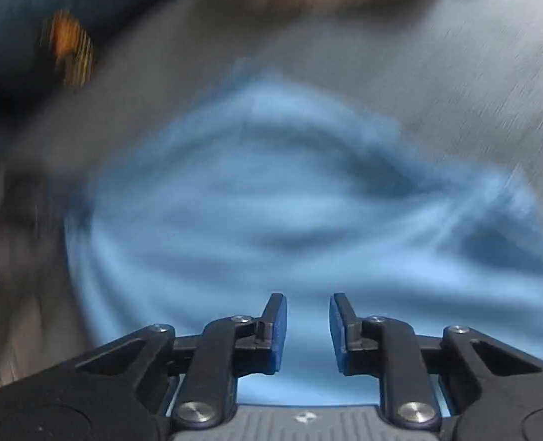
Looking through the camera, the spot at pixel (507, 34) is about 30 cm away.
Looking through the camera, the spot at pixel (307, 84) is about 35 cm away.
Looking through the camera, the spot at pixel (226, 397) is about 6 cm away.
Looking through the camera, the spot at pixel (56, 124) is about 58 cm away.
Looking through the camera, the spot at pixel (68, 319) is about 31 cm away.
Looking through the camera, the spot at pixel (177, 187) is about 33 cm away.
